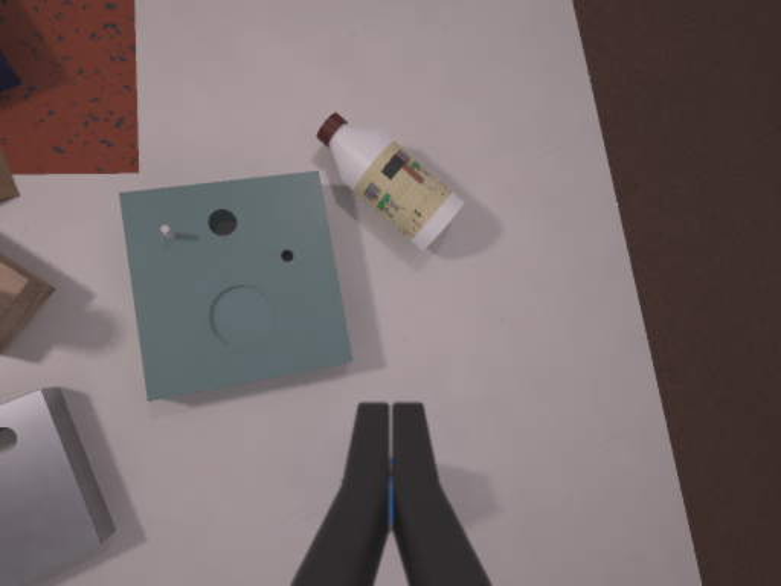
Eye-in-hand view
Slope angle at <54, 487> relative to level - 0°
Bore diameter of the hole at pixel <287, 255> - 0.011 metres
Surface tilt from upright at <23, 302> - 0°
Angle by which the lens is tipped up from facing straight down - 14°
